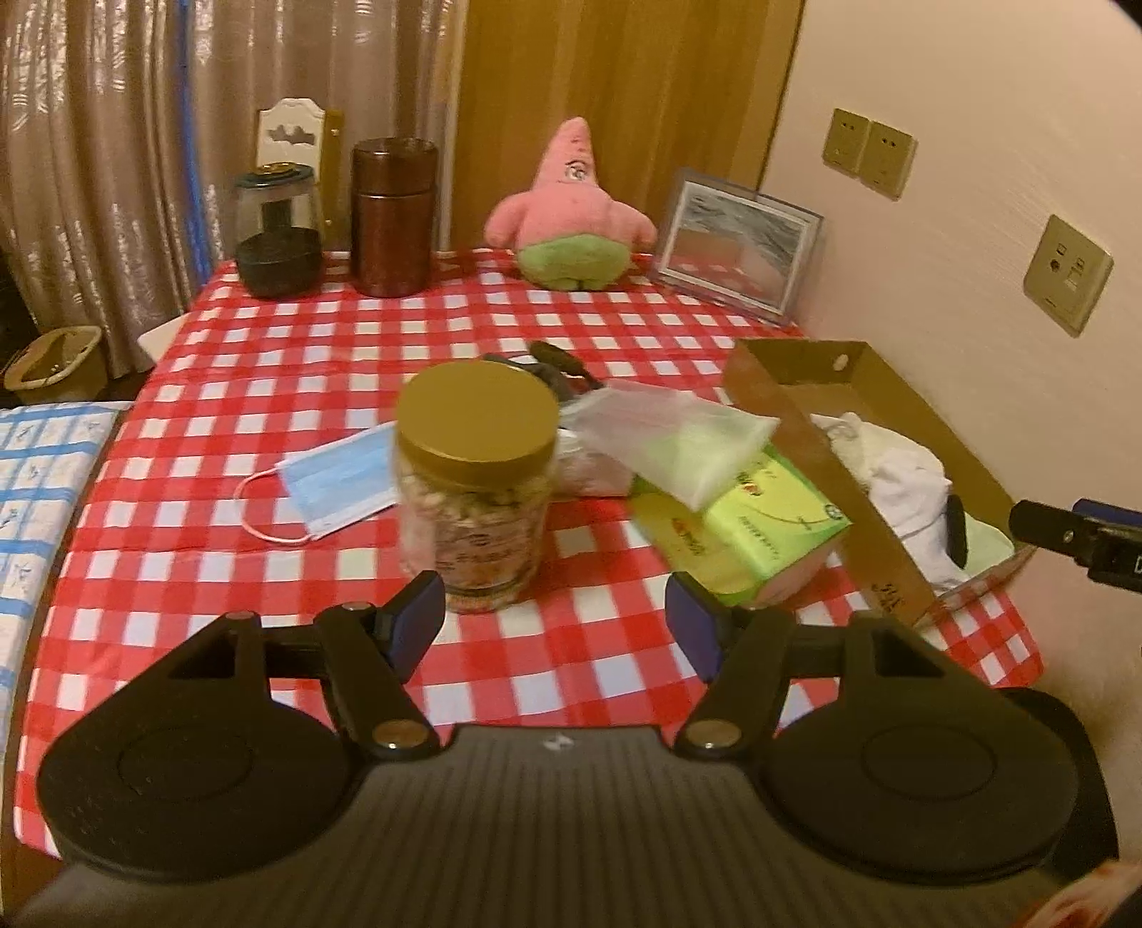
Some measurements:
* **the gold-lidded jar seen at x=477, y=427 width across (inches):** 3
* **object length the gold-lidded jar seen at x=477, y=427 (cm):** 16
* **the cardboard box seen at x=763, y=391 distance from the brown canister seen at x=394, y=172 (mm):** 474
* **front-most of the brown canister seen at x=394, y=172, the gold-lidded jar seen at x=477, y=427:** gold-lidded jar
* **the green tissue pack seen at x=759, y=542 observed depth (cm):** 30
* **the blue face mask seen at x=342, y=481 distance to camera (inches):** 16
